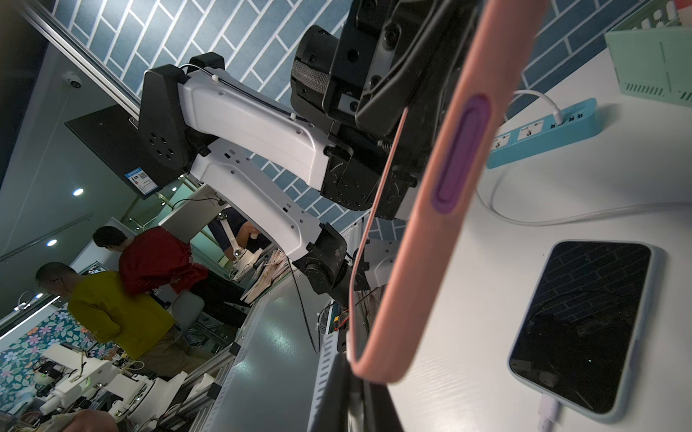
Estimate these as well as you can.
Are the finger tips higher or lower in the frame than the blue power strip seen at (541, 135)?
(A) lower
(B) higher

A

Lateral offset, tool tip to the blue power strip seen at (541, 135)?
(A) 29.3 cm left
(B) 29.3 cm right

B

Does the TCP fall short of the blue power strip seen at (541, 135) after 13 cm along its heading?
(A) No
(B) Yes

B

